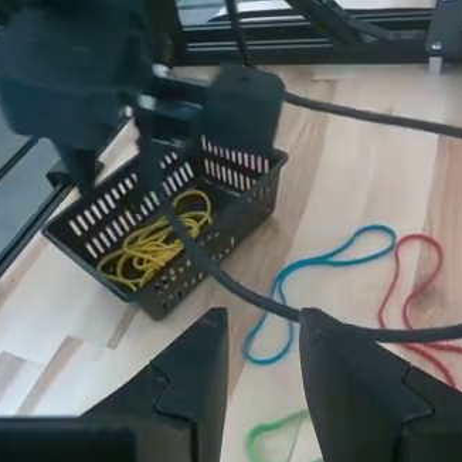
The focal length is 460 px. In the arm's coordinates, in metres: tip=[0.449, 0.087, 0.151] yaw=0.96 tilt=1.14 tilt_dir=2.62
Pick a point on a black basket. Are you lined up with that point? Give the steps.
Black basket: at (237, 176)
Going straight down, the gripper lands: below the image
Offset right in the image: about -0.025 m
Offset up in the image: about 0.238 m
Image right, in the arm's axes = (cos(yaw), sin(yaw)) = (cos(0.96), sin(0.96)) = (0.574, 0.819)
Image up, in the arm's axes = (-sin(yaw), cos(yaw)) = (-0.819, 0.574)
Move = offset right * image right + offset up * image up = -0.025 * (0.574, 0.819) + 0.238 * (-0.819, 0.574) = (-0.209, 0.116) m
Goal = tip + move = (0.449, 0.087) + (-0.209, 0.116) = (0.240, 0.203) m
Distance to move = sqrt((-0.209)^2 + 0.116^2) = 0.239 m
Lined up (within 0.02 m)? 0.239 >= 0.02, so no
